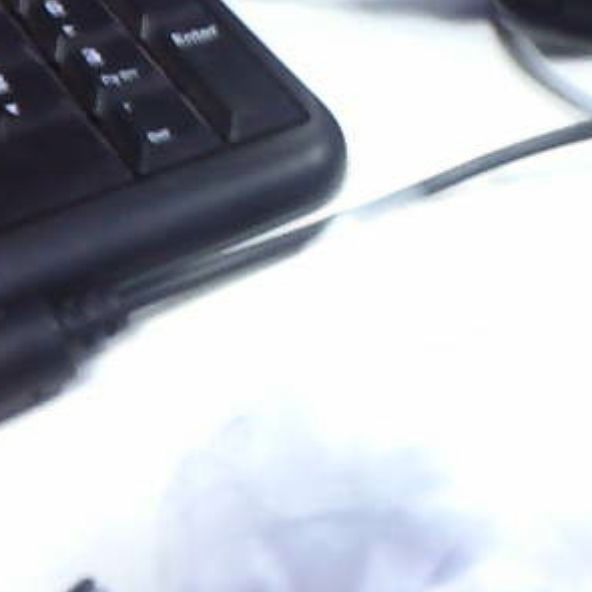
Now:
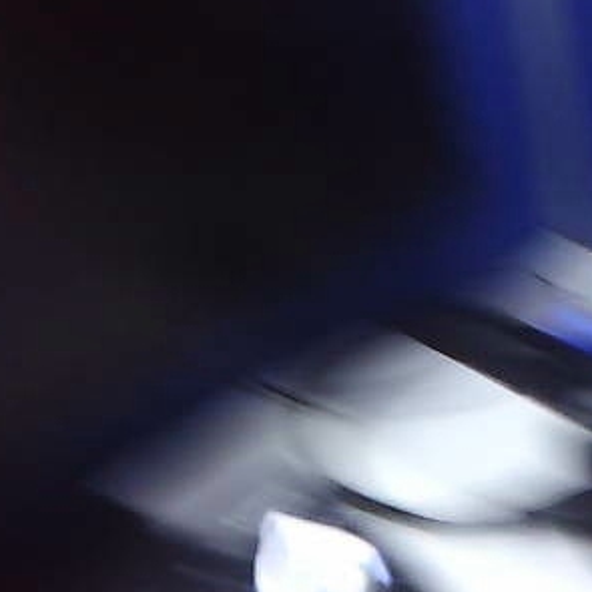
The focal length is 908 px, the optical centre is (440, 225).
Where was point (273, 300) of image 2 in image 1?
out of view
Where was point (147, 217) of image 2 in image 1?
out of view
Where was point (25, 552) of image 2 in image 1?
out of view
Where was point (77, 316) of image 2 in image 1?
out of view
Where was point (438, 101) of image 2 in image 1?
out of view
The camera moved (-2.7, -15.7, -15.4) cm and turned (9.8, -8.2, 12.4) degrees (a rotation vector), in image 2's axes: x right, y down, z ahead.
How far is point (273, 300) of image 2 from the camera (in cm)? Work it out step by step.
Same point in image 1: out of view, so can't triangulate
Depth ≈ 36.6 cm
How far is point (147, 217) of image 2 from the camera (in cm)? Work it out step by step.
Same point in image 1: out of view, so can't triangulate
Depth ≈ 32.1 cm
